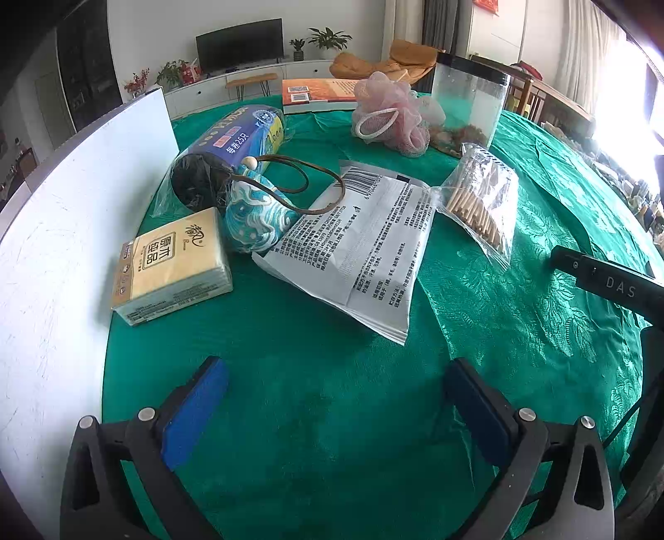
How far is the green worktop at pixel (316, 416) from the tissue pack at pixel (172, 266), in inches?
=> Around 4.0 in, point to point.
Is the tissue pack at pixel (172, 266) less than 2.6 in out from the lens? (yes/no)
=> No.
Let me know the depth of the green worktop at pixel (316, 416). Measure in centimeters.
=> About 9.9 cm.
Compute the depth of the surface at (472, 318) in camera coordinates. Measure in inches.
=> About 4.9 in.
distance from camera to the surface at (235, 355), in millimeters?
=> The camera is 113 mm from the surface at (235, 355).
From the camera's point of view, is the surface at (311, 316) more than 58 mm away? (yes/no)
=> Yes.
